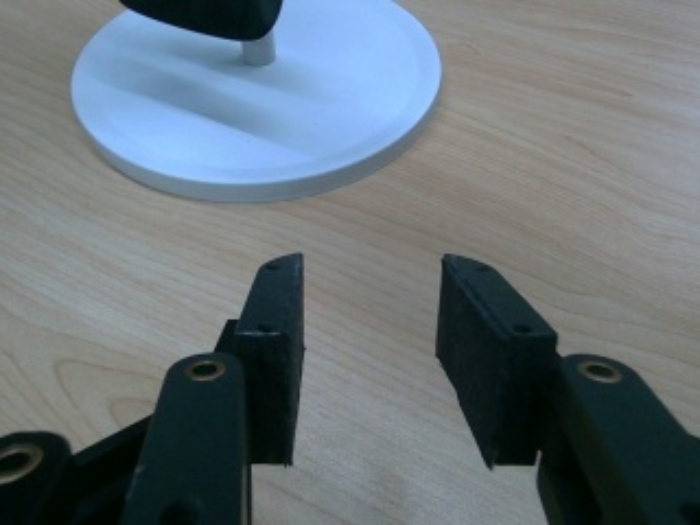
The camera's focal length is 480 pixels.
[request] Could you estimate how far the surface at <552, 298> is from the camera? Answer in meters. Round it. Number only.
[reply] 0.20
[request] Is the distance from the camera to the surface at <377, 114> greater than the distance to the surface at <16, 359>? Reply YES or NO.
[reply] YES.
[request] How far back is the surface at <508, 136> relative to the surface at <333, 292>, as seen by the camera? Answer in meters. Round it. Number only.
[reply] 0.06
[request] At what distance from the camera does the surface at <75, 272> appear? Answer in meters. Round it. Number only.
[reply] 0.19
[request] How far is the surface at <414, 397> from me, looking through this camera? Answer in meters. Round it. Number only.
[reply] 0.17
